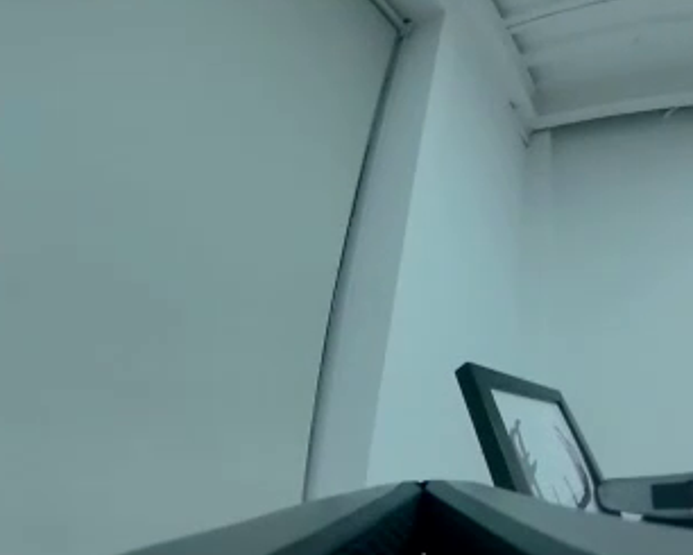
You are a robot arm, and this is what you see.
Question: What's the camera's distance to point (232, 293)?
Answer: 0.813 m

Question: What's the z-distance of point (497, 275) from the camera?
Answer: 1.374 m

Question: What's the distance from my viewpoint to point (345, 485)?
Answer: 0.804 m

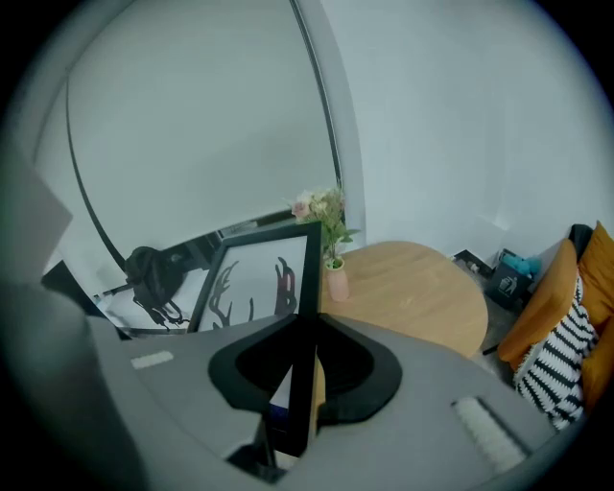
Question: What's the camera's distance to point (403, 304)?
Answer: 0.323 m

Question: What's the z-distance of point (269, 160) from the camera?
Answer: 0.566 m

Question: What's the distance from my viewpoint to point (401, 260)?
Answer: 0.447 m

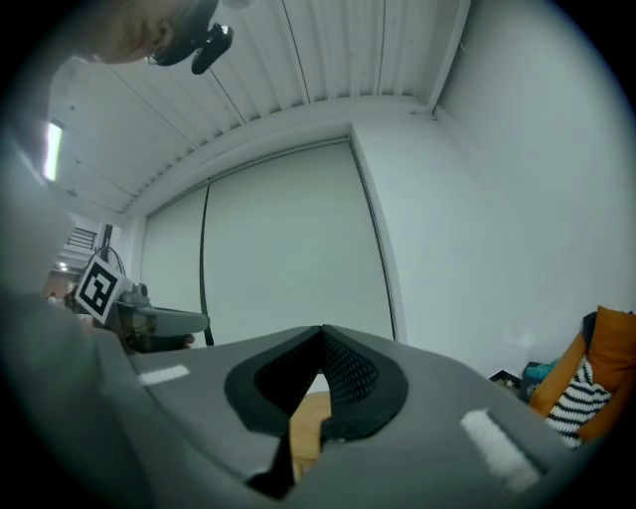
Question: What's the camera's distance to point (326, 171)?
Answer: 1.342 m

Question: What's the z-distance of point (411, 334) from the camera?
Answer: 0.767 m

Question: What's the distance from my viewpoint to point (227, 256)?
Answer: 1.333 m

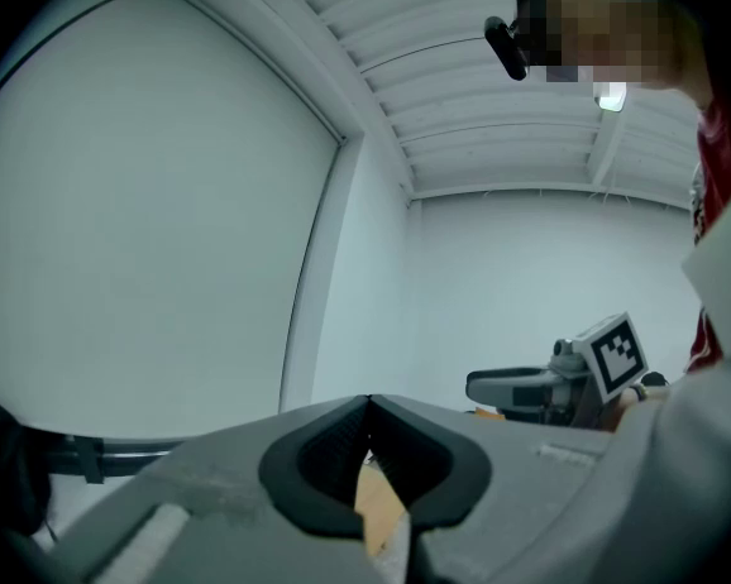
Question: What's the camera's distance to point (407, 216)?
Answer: 2.013 m

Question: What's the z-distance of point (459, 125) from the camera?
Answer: 1.229 m

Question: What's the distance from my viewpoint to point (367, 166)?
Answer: 1.266 m

